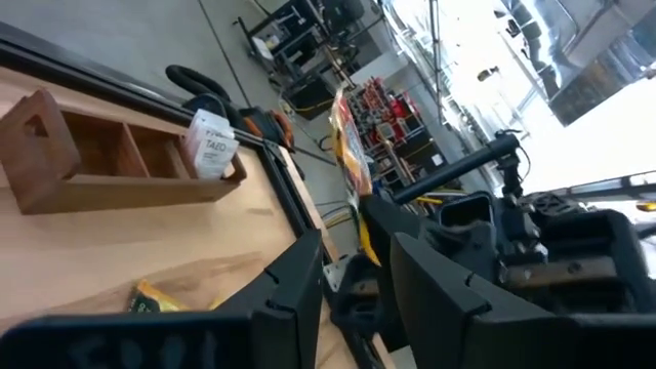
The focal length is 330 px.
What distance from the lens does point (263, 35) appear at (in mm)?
4372

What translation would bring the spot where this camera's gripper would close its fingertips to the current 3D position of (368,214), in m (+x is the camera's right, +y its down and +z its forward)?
(0.009, -0.005, 0.059)

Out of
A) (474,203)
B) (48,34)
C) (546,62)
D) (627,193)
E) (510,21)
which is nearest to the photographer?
(474,203)

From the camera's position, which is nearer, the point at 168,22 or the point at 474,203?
the point at 474,203

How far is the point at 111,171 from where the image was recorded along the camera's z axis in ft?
1.079

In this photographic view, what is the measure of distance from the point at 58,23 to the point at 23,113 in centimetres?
199.6

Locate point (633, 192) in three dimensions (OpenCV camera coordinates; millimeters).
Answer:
(2267, 34, 2455)

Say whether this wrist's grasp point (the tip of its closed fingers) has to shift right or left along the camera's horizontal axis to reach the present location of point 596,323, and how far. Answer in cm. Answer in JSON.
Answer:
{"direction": "right", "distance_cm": 1.9}

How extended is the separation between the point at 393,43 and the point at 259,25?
6.619 feet

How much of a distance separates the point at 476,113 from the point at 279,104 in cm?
283.8

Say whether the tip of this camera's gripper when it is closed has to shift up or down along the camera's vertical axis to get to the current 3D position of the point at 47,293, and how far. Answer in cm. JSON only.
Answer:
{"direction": "down", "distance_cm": 5.8}

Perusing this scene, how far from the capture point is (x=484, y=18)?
4188mm

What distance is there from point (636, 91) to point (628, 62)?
338 millimetres

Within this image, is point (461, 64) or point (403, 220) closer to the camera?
point (403, 220)

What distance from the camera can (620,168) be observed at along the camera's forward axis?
9.706ft

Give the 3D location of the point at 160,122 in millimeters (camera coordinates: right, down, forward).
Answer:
(-240, -92, 465)

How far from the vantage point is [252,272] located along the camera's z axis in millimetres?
471

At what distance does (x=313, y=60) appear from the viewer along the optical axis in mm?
4691

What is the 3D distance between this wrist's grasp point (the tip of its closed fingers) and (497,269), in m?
0.105

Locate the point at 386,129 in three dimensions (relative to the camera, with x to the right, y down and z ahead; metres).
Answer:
(0.837, -0.867, 4.969)

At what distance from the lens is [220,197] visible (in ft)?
1.565

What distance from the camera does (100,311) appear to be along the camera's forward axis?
0.265m

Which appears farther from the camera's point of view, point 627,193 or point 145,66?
point 627,193

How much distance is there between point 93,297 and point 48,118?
0.143 m

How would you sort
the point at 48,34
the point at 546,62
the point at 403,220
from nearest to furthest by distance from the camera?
1. the point at 403,220
2. the point at 48,34
3. the point at 546,62

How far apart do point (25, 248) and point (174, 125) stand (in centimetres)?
28.6

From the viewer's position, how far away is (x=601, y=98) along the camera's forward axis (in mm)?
2837
